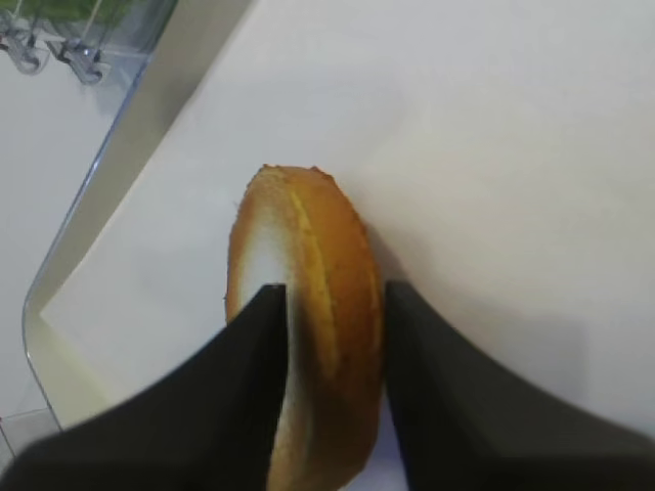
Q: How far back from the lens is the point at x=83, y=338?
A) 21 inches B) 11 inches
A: B
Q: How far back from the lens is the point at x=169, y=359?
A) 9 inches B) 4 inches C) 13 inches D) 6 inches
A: A
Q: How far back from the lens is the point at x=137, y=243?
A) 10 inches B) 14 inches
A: A
